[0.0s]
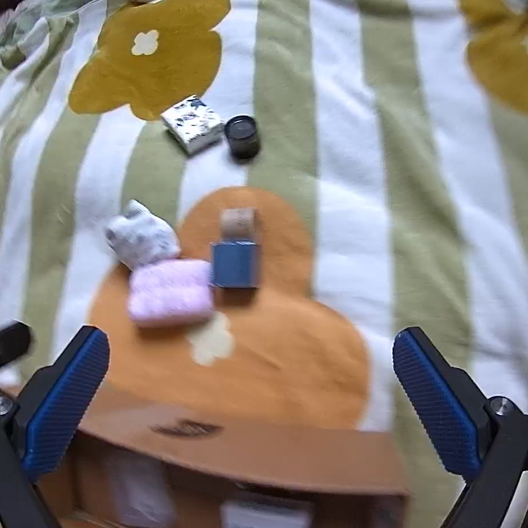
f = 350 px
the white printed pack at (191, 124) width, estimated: 5.1 cm.
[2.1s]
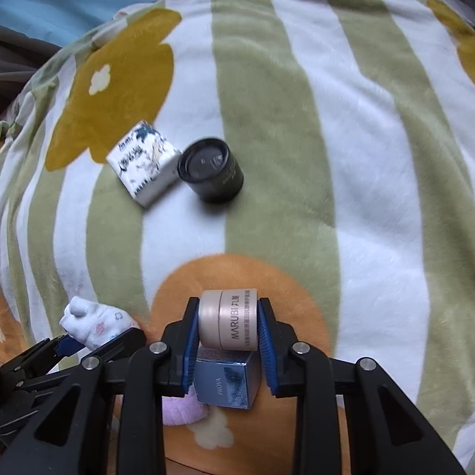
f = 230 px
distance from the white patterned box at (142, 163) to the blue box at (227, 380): 18.9 cm.
